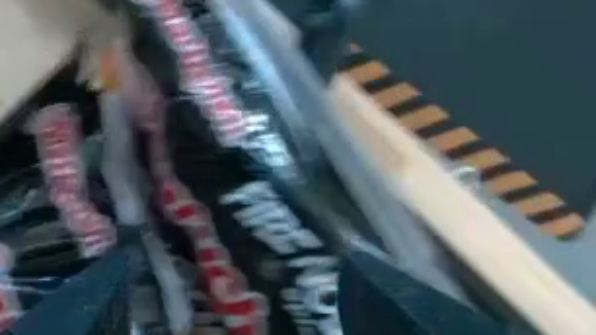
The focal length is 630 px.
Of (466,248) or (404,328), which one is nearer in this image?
(404,328)

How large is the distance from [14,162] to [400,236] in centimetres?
10.2

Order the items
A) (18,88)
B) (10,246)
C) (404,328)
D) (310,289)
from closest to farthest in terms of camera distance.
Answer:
1. (404,328)
2. (310,289)
3. (10,246)
4. (18,88)

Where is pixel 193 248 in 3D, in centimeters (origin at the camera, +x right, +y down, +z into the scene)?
(-2.3, 1.8, 13.7)

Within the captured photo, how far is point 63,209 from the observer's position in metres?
0.153

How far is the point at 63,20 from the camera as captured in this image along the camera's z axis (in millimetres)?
227

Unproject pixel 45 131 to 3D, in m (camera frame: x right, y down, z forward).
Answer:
(-0.067, -0.010, 0.160)

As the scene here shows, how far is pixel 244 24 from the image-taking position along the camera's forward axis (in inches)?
5.34

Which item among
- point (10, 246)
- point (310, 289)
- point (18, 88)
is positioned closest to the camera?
point (310, 289)

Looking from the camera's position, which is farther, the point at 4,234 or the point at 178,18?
the point at 4,234

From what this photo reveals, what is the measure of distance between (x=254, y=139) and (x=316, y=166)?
0.047 ft

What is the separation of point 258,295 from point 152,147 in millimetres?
40

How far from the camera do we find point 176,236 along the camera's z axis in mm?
139

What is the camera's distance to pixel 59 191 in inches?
6.07

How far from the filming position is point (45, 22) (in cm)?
22.6

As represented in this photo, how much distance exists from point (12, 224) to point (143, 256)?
4.3 cm

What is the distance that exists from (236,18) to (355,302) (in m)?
0.067

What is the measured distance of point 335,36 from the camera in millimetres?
215

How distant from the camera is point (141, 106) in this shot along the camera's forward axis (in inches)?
5.53

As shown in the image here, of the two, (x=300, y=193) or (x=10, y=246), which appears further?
(x=10, y=246)

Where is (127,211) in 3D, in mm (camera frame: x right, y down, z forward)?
(-40, 10, 145)

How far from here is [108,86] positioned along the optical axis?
0.152m

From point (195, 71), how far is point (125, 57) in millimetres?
23
